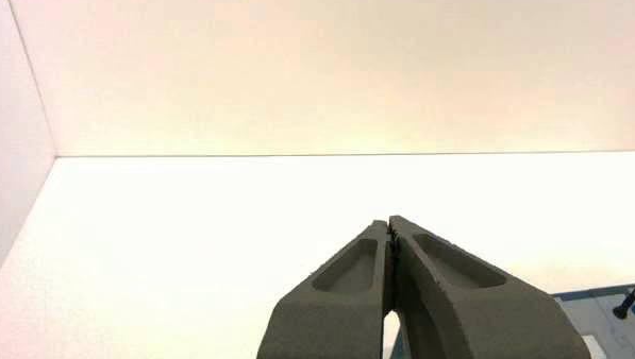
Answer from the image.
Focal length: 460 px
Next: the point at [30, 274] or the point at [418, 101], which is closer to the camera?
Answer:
point at [30, 274]
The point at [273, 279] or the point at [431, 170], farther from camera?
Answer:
point at [431, 170]
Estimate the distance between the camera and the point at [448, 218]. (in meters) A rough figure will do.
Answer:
0.65
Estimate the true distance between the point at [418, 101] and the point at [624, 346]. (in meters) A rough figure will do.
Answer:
0.42
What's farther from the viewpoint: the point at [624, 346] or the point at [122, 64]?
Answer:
point at [122, 64]
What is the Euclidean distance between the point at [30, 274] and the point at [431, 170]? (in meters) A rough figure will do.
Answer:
0.54
